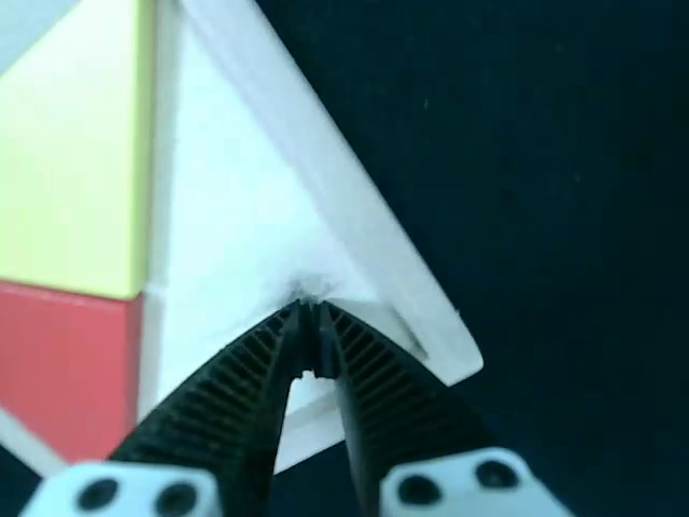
How much more depth does the surface at (679, 434) have than the surface at (668, 176)?
1: 5.9cm 2: 3.2cm
2
Depth-wise, how much farther is the surface at (311, 217) than the surface at (351, 394)?
1: 4.0cm 2: 2.3cm
2
What depth would a depth sensor at the camera report for the surface at (238, 427)?
1: 8.8cm 2: 3.5cm 3: 5.5cm 4: 14.1cm
1
